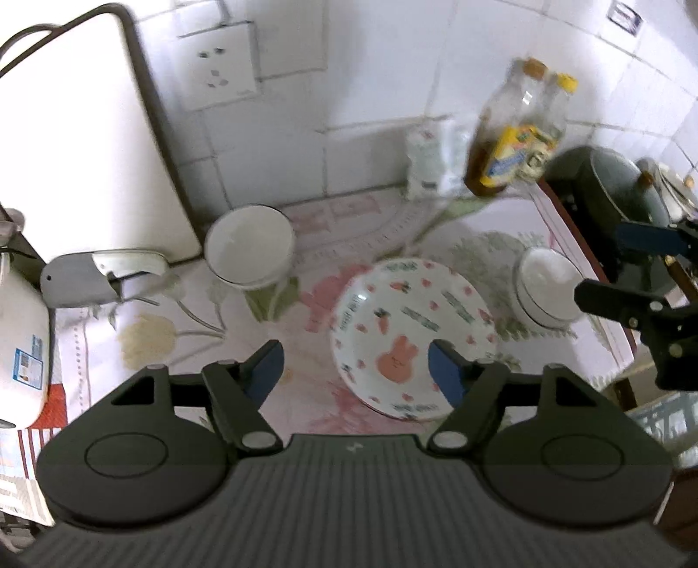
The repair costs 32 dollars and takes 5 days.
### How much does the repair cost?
32 dollars

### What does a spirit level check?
Whether a surface is level

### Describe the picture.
A gripper is held above a kitchen counter with a floral cover, where dishes and bottles stand against a tiled wall.

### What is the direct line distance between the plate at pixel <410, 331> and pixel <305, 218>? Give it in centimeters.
about 24 centimetres

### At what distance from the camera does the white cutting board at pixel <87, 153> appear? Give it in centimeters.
about 26 centimetres

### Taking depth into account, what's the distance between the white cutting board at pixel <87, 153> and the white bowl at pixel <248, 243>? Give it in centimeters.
about 25 centimetres

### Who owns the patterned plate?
I can't tell from the photo.

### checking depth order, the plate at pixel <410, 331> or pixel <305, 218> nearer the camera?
the plate at pixel <410, 331>

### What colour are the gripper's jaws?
The gripper's jaws are black.

